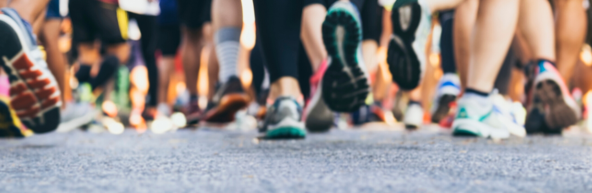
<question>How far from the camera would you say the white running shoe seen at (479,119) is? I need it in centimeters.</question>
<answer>~198.0 centimeters</answer>
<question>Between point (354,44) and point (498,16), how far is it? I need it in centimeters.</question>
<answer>~43.5 centimeters</answer>
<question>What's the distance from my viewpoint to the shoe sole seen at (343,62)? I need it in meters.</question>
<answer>~1.864 meters</answer>
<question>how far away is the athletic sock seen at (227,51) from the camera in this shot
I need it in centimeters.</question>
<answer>~249.1 centimeters</answer>
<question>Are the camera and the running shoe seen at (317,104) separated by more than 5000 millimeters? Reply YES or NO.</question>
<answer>NO</answer>
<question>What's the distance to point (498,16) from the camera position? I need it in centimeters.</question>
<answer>~199.5 centimeters</answer>
